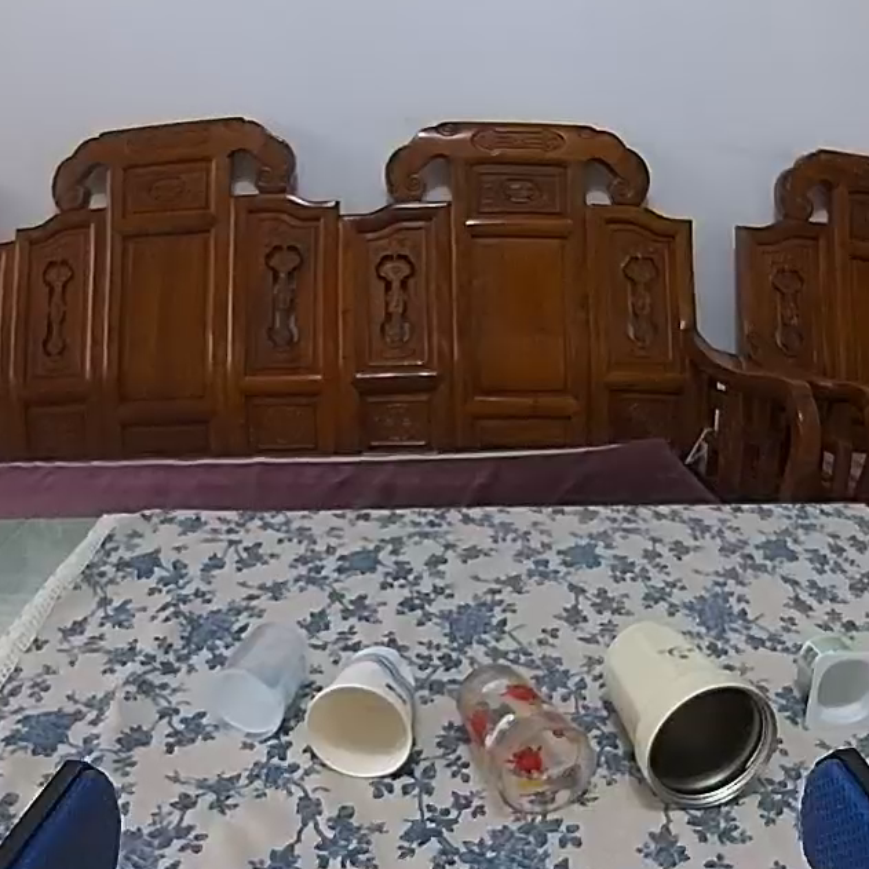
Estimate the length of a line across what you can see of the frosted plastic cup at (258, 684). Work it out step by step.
True span ~ 9.0 cm
Edges: (229, 724), (300, 629)
Span in pixels = sqrt((300 - 229)**2 + (724 - 629)**2) = 119 px
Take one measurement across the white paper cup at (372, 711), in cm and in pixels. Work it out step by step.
True span ~ 7.0 cm
Edges: (309, 710), (414, 713)
Span in pixels = sqrt((414 - 309)**2 + (713 - 710)**2) = 105 px
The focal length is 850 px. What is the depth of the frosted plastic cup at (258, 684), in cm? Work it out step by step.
Distance from the camera = focal length * true span / span in pixels = 850 * 9.0 / 119 = 64.3 cm
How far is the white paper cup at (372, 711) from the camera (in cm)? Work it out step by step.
Distance from the camera = focal length * true span / span in pixels = 850 * 7.0 / 105 = 56.7 cm
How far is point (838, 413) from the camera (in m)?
1.191
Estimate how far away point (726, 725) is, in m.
0.546
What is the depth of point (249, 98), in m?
1.542
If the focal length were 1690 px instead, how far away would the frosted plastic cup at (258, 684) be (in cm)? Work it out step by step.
Distance from the camera = focal length * true span / span in pixels = 1690 * 9.0 / 119 = 127.8 cm
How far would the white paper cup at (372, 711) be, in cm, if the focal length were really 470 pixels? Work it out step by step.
Distance from the camera = focal length * true span / span in pixels = 470 * 7.0 / 105 = 31.3 cm
